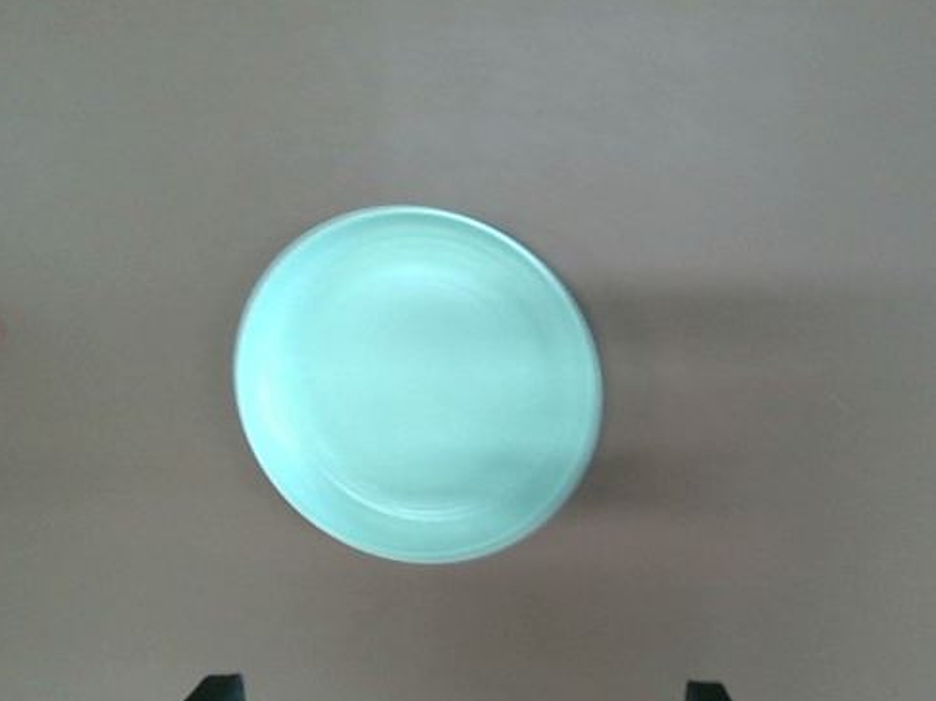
Input: The blue plate: how wide? Tell me briefly.
Output: Just about 19.9 cm.
